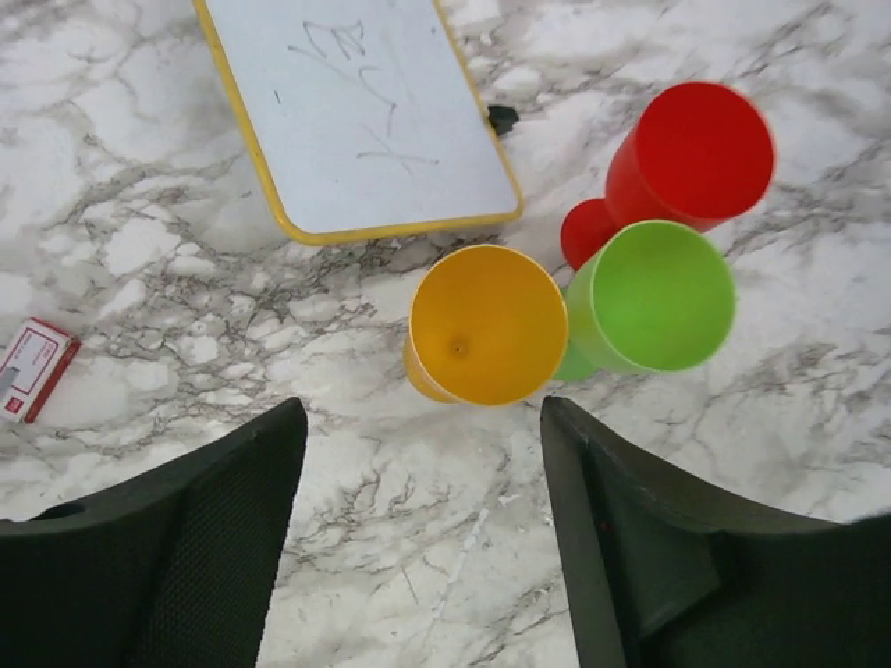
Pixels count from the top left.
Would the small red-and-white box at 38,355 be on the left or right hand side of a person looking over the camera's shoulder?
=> left
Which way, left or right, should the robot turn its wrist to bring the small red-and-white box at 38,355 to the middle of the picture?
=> left
